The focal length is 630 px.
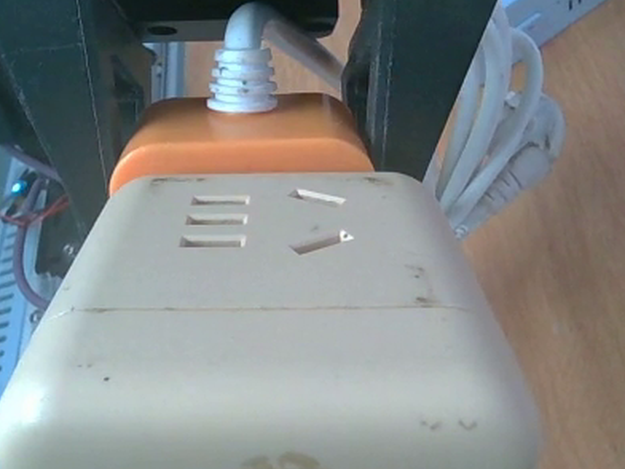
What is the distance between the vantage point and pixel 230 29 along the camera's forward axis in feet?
0.408

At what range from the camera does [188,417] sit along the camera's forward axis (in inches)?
2.34

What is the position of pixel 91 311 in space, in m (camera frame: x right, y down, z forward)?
(-0.025, 0.009, 0.069)

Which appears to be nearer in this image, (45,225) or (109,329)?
(109,329)

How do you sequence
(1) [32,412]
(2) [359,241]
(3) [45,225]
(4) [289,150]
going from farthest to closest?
(3) [45,225]
(4) [289,150]
(2) [359,241]
(1) [32,412]

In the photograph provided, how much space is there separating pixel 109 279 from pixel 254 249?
0.061 ft

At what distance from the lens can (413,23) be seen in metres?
0.115

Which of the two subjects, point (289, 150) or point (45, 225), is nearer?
point (289, 150)

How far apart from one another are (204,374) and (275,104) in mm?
74

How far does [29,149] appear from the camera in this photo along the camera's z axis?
40.1 centimetres

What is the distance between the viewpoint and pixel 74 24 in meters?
0.112

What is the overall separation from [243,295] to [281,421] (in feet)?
0.056

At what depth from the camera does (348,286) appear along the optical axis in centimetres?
7.4

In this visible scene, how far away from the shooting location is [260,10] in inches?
5.00

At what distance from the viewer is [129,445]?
59mm

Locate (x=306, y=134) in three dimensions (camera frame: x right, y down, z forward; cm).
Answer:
(-0.1, -1.8, 11.5)

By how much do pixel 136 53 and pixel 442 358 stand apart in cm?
10.8

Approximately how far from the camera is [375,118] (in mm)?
124

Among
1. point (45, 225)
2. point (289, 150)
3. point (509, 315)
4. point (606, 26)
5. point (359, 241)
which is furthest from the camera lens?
point (45, 225)

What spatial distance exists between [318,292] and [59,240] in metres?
0.392

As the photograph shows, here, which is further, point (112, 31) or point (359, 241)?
point (112, 31)

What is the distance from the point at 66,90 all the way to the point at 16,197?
374 mm

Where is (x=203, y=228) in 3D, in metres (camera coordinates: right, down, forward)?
(-0.015, -0.001, 0.086)
